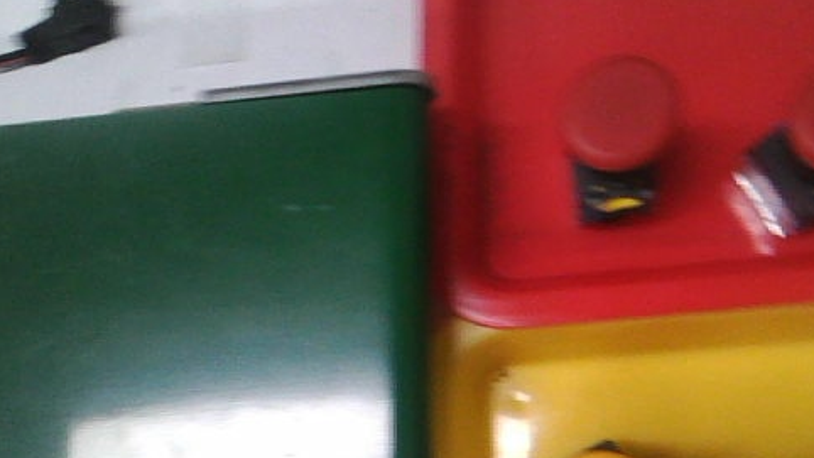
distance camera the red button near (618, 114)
roughly 26.0 cm
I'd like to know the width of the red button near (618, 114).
roughly 3.5 cm
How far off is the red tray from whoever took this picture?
roughly 34.0 cm
